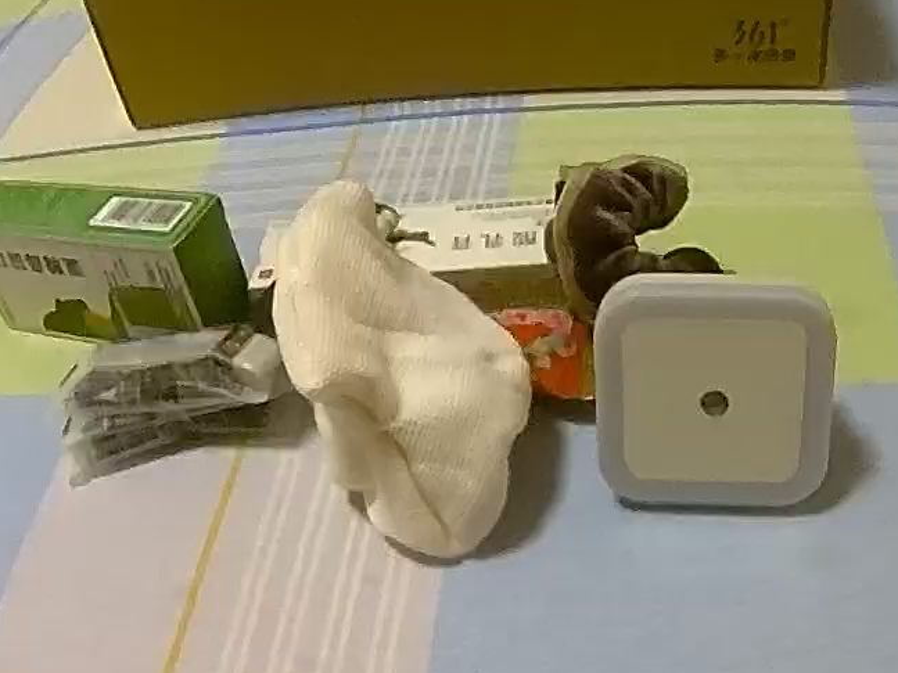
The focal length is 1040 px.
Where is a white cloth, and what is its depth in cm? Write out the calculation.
Position in the image: (416, 387)
Opposite edges: (275, 260), (504, 494)
Span in pixels = √((504 - 275)² + (494 - 260)²) = 327 px
Actual span ≈ 8.9 cm
Depth = focal length · actual span / span in pixels = 1040 · 8.9 / 327 = 28.3 cm
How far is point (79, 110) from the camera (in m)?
0.502
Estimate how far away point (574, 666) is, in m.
0.275
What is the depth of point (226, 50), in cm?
43.8
